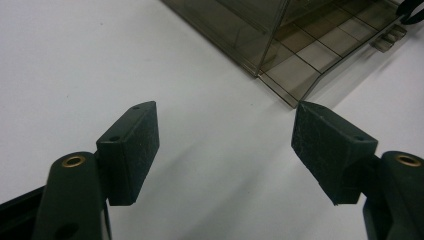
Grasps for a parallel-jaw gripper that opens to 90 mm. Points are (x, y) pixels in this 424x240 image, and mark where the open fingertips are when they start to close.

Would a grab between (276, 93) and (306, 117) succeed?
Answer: No

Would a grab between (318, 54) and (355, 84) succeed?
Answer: Yes

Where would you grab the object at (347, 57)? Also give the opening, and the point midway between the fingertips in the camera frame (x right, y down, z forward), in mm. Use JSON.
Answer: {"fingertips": [[314, 65], [341, 85]], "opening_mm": 25, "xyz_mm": [91, -35, 170]}

